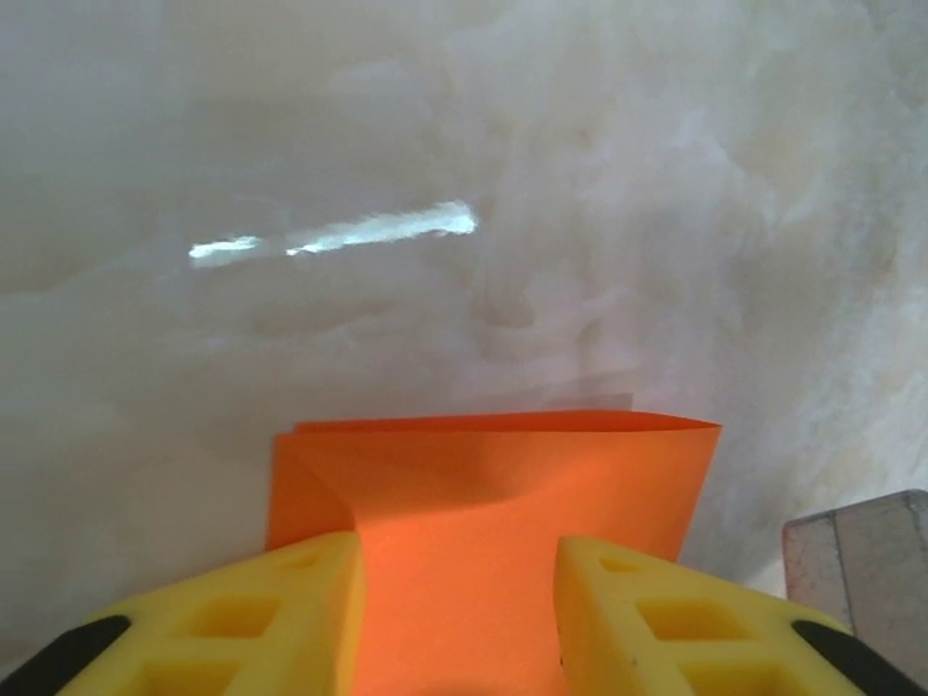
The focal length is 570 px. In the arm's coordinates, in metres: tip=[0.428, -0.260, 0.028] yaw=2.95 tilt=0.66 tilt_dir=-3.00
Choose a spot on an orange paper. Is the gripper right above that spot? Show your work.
Orange paper: pixel (461, 503)
Going straight down, the gripper lands at: (427, 534)
Error right in the image ≈ 0.007 m
Error up in the image ≈ 0.004 m
Image right, in the arm's axes = (cos(yaw), sin(yaw)) = (cos(2.95), sin(2.95)) = (-0.982, 0.190)
Image up, in the arm's axes = (-sin(yaw), cos(yaw)) = (-0.190, -0.982)
Move = error right · image right + error up · image up = 0.007 · (-0.982, 0.190) + 0.004 · (-0.190, -0.982) = (-0.008, -0.003) m
Target = tip + move = (0.428, -0.260) + (-0.008, -0.003) = (0.420, -0.263) m
Distance to move = √((-0.008)² + (-0.003)²) = 0.009 m
Lined up (within 0.02 m)? 0.009 < 0.02, so yes
